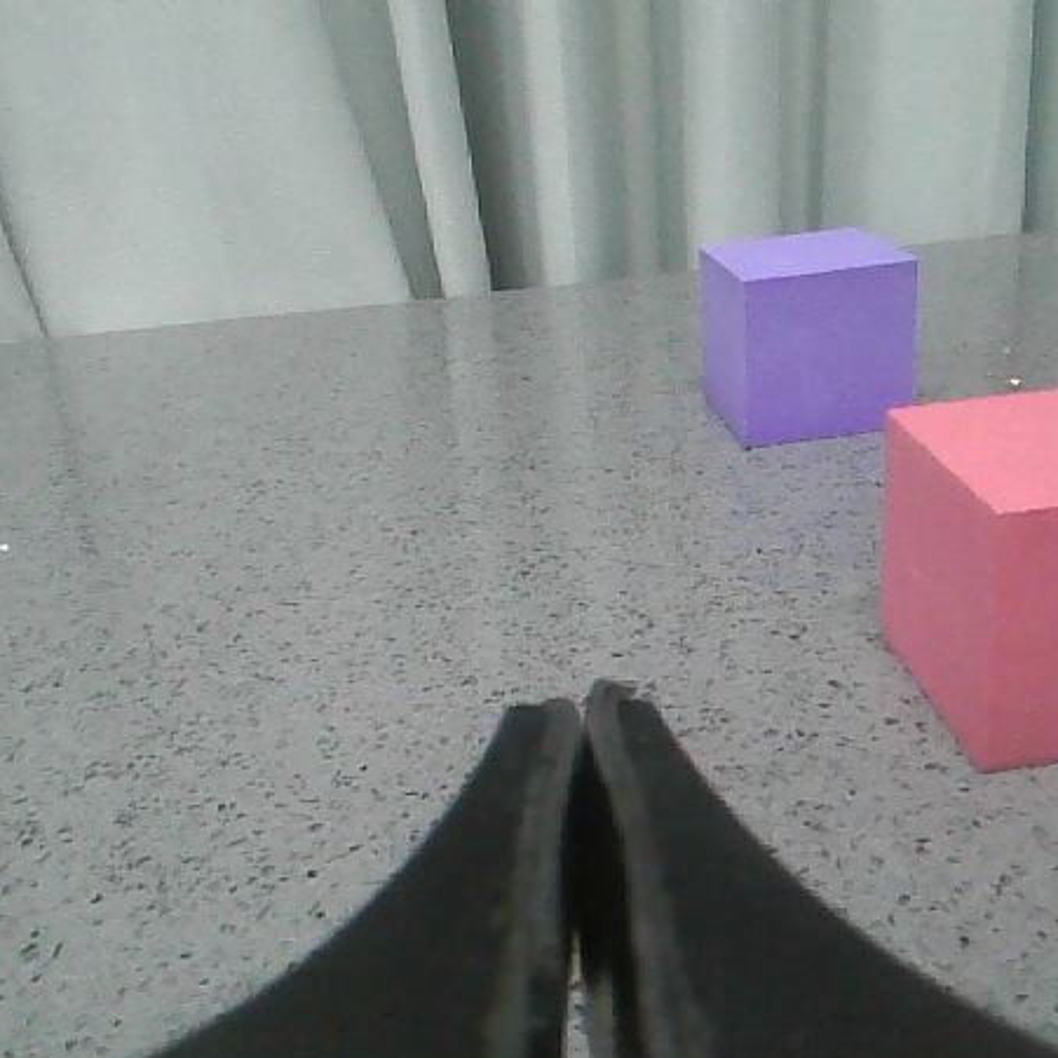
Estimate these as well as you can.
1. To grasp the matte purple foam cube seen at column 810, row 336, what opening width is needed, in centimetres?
8.1 centimetres
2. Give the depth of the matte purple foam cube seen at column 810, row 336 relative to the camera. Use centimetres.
38.7 centimetres
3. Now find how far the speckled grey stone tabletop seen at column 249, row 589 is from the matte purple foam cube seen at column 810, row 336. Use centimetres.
19.9 centimetres
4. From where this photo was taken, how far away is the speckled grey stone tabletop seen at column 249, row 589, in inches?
13.2 inches
